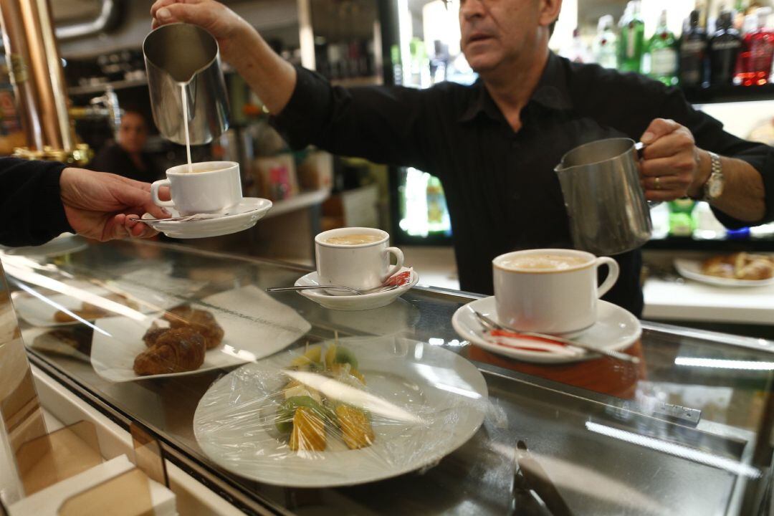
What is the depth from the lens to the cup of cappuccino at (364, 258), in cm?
67.8
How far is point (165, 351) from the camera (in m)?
0.88
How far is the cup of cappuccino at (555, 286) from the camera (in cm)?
55.0
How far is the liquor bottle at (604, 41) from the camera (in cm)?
245.1
